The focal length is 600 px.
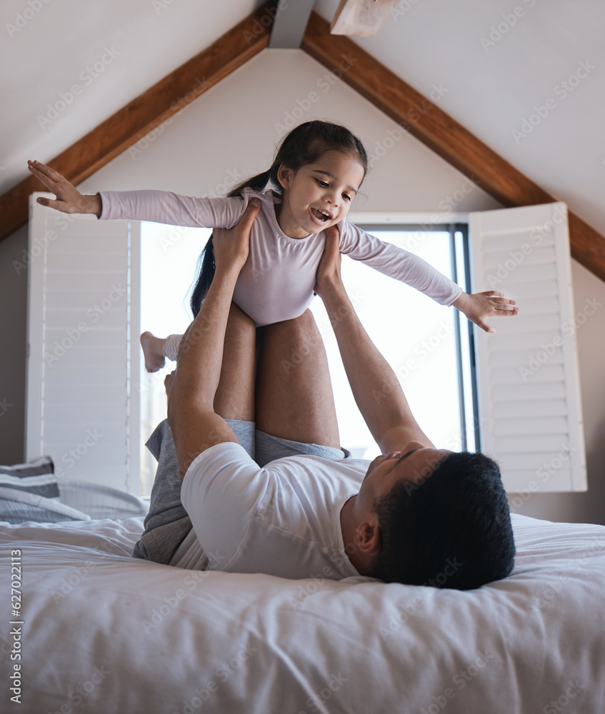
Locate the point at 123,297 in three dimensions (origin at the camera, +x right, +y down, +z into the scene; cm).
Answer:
(-93, -31, 314)

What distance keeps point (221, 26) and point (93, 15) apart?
3.61 feet

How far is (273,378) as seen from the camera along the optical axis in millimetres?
1440

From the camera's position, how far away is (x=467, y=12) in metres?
2.71

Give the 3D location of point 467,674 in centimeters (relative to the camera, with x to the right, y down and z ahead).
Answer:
(17, 32, 61)

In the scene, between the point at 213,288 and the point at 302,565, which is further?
the point at 213,288

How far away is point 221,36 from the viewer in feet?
10.7

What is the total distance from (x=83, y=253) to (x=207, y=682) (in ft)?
9.32

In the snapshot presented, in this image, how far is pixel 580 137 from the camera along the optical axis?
2875 millimetres

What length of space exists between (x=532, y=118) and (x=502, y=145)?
1.04 ft

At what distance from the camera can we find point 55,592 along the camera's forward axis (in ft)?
2.34

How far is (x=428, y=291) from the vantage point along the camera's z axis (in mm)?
1804

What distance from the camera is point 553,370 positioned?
320 centimetres

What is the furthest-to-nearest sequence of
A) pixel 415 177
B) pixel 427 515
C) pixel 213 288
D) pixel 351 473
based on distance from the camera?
pixel 415 177, pixel 213 288, pixel 351 473, pixel 427 515

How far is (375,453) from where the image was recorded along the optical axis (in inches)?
142

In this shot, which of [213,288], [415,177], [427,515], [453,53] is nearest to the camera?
[427,515]

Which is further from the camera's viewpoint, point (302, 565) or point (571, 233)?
point (571, 233)

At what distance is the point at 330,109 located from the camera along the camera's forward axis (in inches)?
142

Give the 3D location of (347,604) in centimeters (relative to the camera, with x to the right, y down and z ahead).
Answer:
(5, 28, 68)

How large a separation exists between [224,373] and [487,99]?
2.46m

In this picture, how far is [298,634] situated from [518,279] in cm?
298

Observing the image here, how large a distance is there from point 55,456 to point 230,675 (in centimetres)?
261
